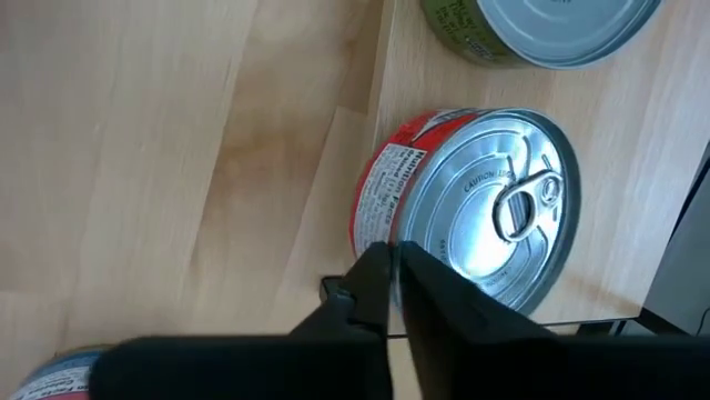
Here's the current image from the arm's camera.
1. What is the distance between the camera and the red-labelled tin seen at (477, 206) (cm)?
11.9 centimetres
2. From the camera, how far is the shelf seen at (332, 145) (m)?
0.182 metres
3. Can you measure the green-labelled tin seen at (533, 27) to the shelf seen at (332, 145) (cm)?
10.0 centimetres
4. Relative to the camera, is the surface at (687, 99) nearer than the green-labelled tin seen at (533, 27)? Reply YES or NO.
NO
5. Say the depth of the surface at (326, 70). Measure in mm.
171 millimetres
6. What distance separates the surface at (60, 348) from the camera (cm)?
17.1 centimetres
